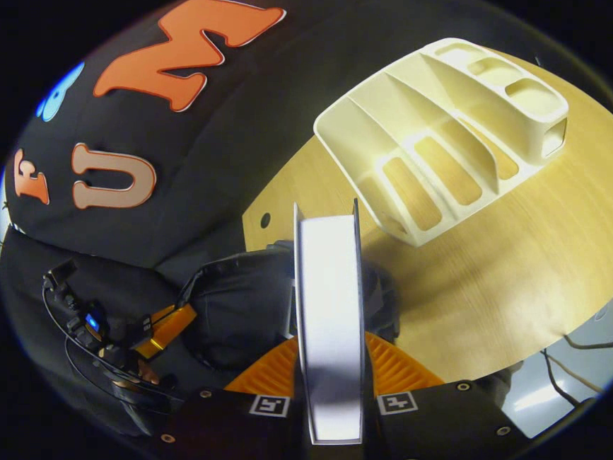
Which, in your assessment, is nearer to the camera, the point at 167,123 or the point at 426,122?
the point at 426,122

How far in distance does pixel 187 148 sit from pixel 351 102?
44.9 centimetres

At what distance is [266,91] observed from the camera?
446 millimetres

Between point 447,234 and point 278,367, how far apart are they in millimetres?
311

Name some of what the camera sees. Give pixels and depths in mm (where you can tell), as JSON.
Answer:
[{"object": "bag", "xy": [239, 317]}, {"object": "cream plastic slotted bookshelf", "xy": [444, 133], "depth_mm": 322}]

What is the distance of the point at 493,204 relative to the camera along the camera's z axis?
0.789ft

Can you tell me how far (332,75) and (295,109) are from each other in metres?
0.147

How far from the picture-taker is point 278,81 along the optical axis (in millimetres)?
425

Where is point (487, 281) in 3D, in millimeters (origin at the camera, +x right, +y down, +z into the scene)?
(243, 74, 225)

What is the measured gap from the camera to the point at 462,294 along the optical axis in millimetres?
250

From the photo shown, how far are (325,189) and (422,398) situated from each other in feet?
1.727

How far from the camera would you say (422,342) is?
0.887ft

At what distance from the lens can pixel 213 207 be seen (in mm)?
778

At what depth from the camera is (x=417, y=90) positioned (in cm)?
26.4

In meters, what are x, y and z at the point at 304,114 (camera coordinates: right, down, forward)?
(-0.013, -0.363, 0.550)

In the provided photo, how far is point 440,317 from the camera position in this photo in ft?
0.863

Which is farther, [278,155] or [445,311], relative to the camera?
[278,155]
